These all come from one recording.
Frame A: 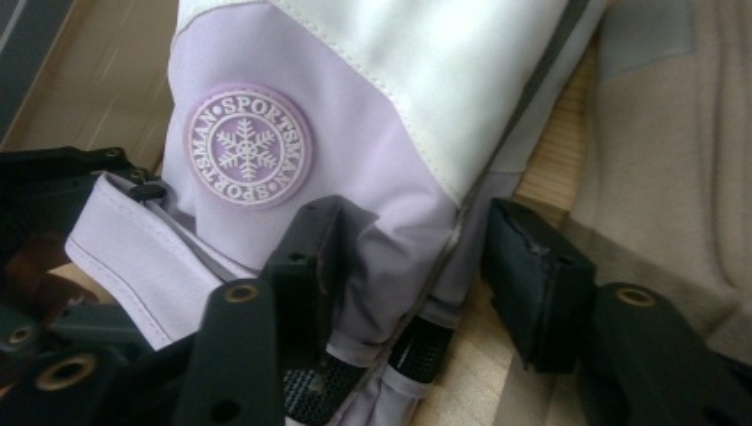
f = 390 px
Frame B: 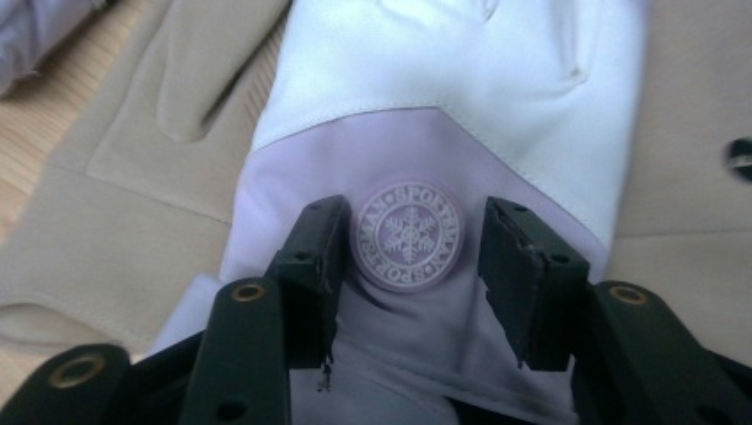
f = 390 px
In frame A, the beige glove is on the right.
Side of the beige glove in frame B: left.
